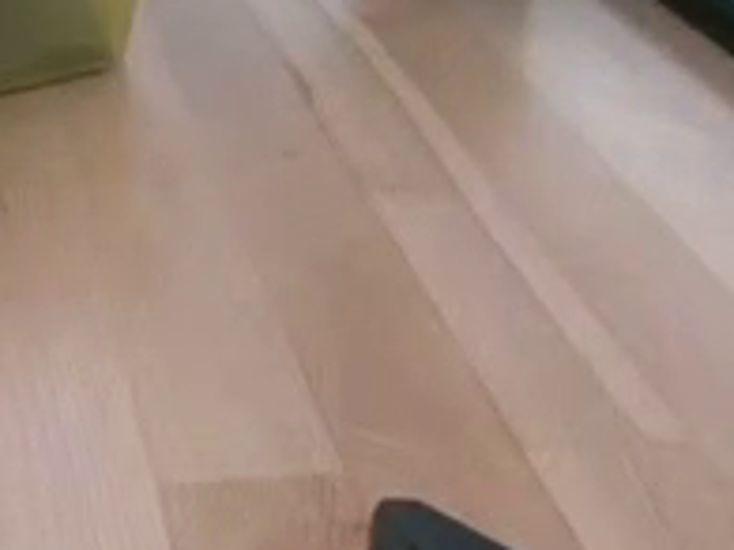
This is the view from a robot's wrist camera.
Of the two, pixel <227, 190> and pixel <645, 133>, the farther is pixel <645, 133>.
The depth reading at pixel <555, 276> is 16.0 inches.
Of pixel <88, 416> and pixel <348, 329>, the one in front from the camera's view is pixel <88, 416>.
